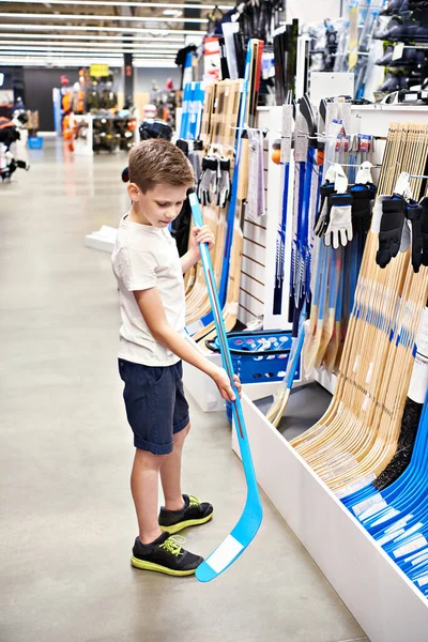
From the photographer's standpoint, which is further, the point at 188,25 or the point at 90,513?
the point at 188,25

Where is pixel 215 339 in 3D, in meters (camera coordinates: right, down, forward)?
(0.01, 0.10, 4.04)

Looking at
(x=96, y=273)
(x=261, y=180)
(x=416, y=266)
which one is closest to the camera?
(x=416, y=266)

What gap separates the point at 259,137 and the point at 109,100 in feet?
82.3

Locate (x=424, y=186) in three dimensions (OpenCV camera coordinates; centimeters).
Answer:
(70, -45, 262)

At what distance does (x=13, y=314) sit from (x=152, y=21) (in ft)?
67.7

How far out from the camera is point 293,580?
2.43 meters

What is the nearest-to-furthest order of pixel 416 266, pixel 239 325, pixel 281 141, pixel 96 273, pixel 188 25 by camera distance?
pixel 416 266 < pixel 281 141 < pixel 239 325 < pixel 96 273 < pixel 188 25

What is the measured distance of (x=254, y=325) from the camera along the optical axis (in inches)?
172

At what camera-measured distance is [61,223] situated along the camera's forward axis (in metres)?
10.2

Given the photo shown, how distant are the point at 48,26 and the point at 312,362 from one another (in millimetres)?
24917

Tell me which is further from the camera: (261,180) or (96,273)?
(96,273)

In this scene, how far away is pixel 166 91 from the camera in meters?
27.3

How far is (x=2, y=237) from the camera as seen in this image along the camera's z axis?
905cm

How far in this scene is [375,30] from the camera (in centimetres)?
618

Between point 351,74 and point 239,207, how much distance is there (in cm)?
122

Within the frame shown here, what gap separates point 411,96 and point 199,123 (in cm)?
234

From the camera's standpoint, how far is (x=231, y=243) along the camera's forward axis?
468 cm

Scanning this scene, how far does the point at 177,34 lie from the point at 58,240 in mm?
20178

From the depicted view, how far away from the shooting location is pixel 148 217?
216 centimetres

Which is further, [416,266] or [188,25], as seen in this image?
[188,25]

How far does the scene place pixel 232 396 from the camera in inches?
87.6

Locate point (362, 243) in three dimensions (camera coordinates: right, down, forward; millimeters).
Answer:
(590, -309, 3113)
